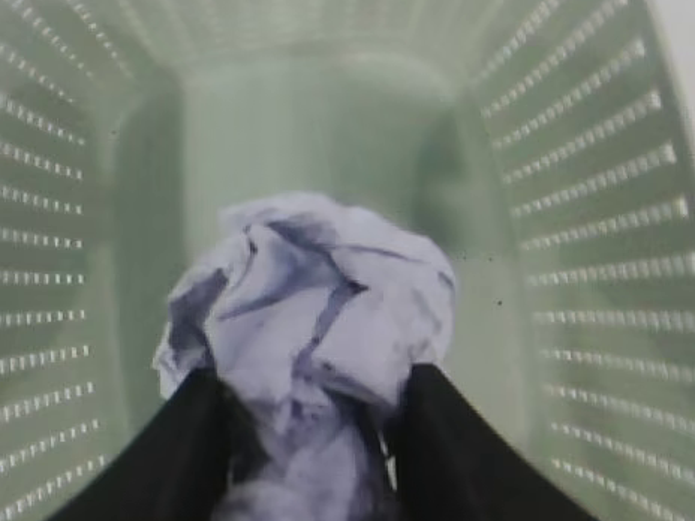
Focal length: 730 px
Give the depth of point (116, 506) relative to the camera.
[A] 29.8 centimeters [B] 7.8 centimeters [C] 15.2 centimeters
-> B
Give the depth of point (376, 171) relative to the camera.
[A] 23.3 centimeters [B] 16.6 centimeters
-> A
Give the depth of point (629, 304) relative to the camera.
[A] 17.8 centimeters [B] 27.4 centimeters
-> A
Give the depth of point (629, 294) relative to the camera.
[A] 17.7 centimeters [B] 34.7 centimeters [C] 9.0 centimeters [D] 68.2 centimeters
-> A
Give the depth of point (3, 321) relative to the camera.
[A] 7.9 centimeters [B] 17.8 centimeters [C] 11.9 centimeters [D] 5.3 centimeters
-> B
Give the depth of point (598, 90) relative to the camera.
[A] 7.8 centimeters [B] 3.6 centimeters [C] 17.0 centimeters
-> C
